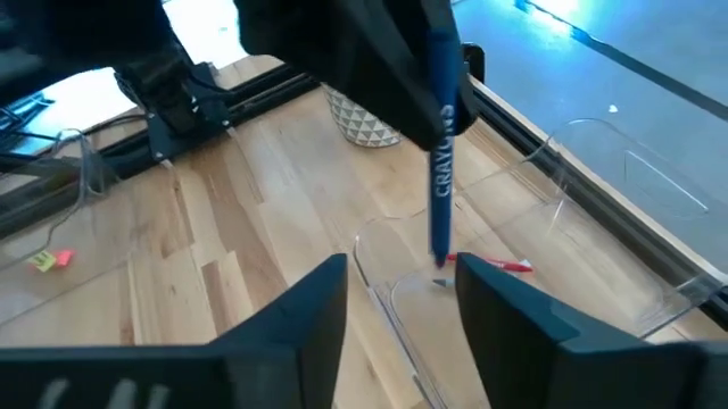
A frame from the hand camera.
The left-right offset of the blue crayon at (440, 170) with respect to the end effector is 0.015 m right.
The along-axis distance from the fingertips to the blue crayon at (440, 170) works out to 0.037 m.
